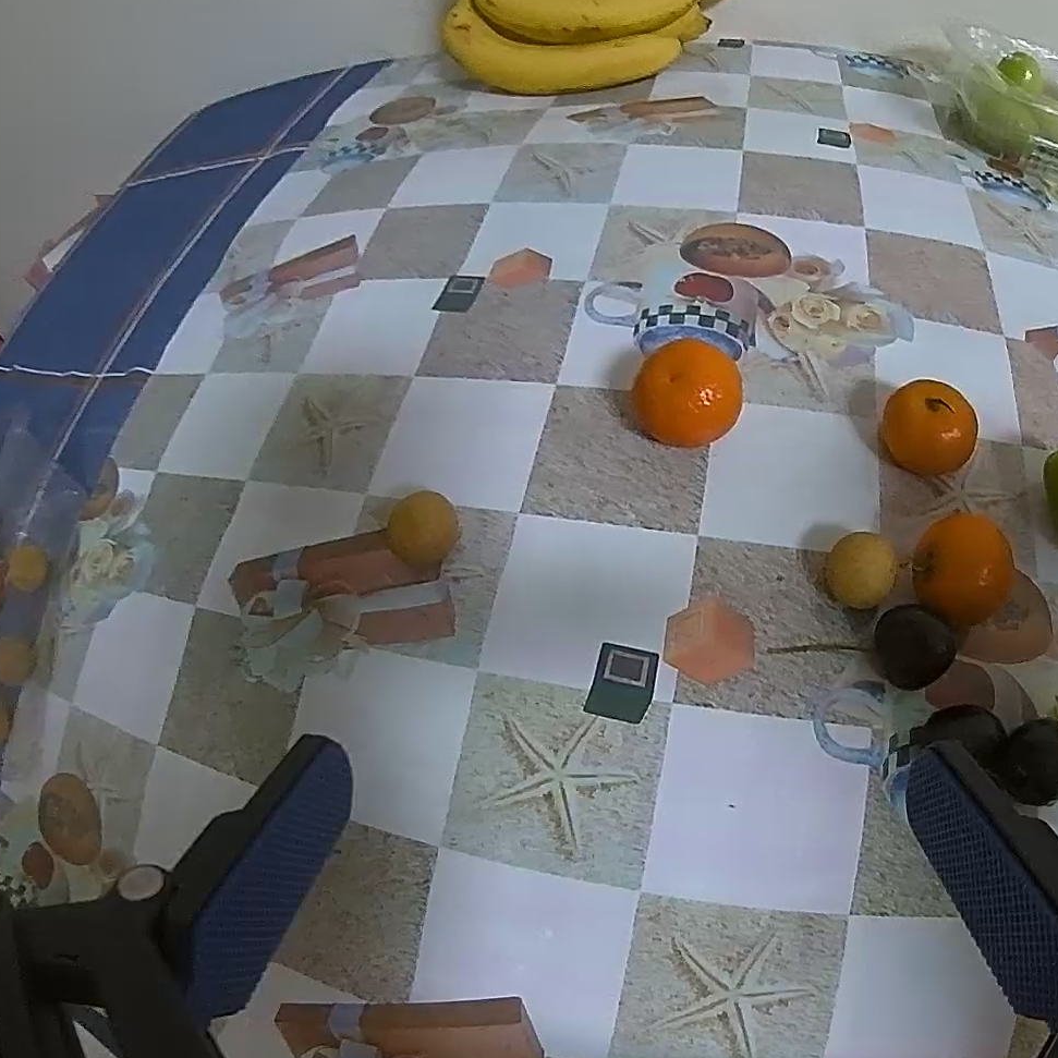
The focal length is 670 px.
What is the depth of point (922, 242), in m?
0.29
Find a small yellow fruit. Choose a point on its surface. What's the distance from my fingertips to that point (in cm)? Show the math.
Where the fingertips would meet: at (622, 719), depth ≈ 13.1 cm
Small yellow fruit: at (862, 567), depth ≈ 20.6 cm
Forward = object depth - fingertip depth = 20.6 - 13.1 = 7.5 cm
Right of the fingertips ≈ 7.7 cm
Down from the fingertips ≈ -2.8 cm
Straight-line distance = √(forward² + right² + down²) = √(7.5² + 7.7² + (-2.8)²) = 11.1 cm
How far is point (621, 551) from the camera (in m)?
0.24
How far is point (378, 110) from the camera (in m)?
0.40
